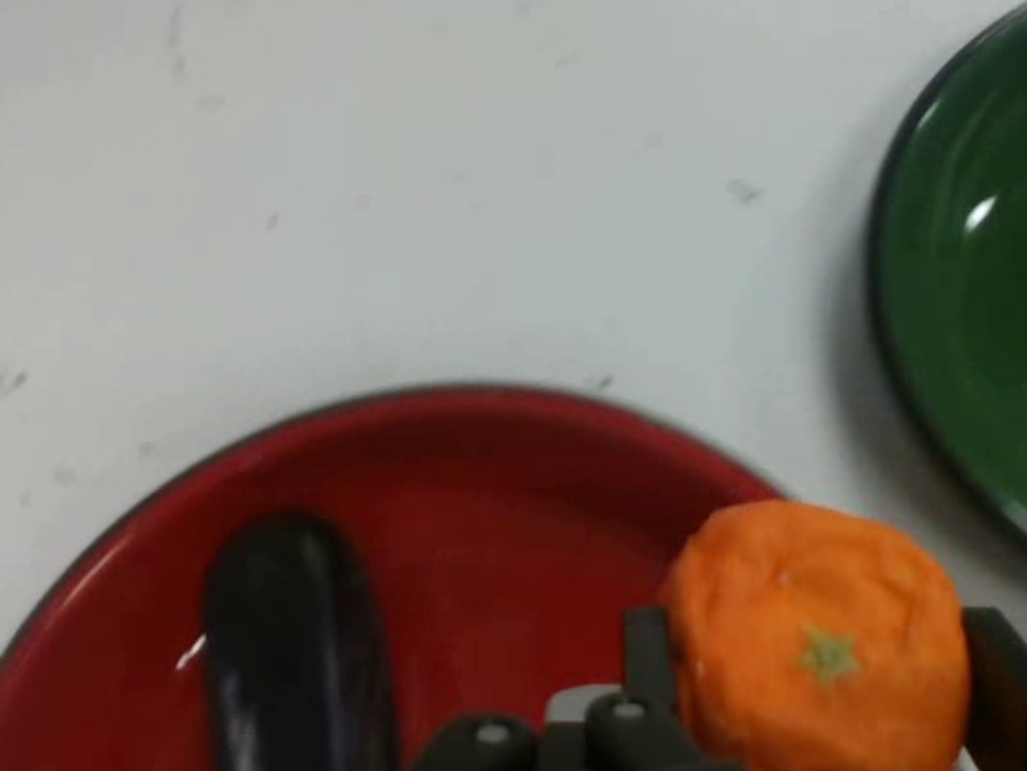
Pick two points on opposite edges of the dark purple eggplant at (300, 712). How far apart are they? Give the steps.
Physical span ≈ 4.2 cm
Edge pixels: (212, 724), (394, 700)
Span in the image = sqrt((394 - 212)^2 + (724 - 700)^2) = 184 px
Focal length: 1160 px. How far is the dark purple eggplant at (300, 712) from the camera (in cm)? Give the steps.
Depth = focal length * physical span / span in the image = 1160 * 4.2 / 184 = 26.5 cm
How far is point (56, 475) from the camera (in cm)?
35.7
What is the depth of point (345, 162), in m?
0.393
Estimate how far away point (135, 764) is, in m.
0.308
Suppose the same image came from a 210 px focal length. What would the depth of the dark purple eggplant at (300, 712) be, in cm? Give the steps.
Depth = focal length * physical span / span in the image = 210 * 4.2 / 184 = 4.8 cm
